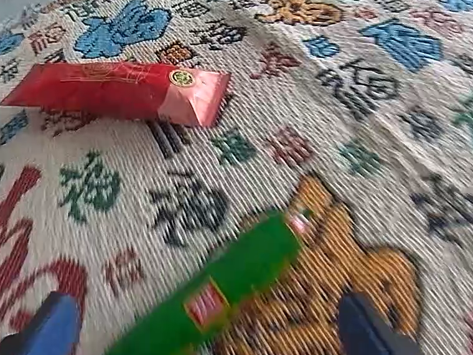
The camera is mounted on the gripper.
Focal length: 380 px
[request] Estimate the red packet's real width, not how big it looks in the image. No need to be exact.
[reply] Approximately 3 centimeters.
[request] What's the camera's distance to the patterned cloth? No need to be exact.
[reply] Depth: 17 centimeters.
